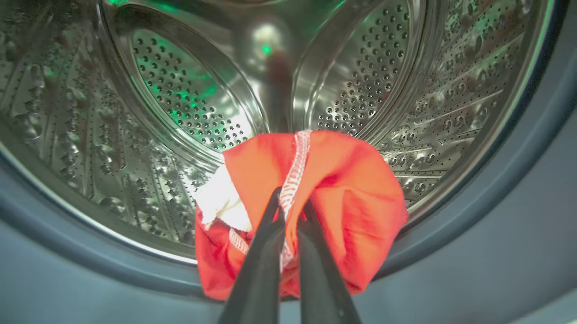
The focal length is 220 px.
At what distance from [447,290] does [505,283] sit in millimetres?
29

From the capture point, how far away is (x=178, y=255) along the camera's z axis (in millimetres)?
188

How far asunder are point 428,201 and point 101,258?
248mm

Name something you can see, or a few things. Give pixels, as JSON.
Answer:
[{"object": "steel drum", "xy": [190, 103]}, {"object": "grey rubber ring", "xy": [495, 203]}]

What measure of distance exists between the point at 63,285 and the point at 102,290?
2.3 centimetres

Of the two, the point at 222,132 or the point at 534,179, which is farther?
the point at 222,132

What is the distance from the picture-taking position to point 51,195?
141mm

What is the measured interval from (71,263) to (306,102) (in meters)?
0.373

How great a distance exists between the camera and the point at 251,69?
0.375 metres

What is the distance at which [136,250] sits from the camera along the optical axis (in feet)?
0.575

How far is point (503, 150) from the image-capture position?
0.126m

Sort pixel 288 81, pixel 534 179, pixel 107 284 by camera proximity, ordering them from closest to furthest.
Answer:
pixel 534 179 < pixel 107 284 < pixel 288 81

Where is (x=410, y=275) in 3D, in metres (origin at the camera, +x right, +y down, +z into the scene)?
(0.078, 0.077, 0.140)

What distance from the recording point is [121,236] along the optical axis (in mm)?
171

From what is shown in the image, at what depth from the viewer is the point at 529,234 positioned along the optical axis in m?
0.099

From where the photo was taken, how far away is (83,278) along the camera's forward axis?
5.34 inches

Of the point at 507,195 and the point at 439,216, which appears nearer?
the point at 507,195

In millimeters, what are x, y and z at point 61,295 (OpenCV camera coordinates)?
(-138, 84, 120)
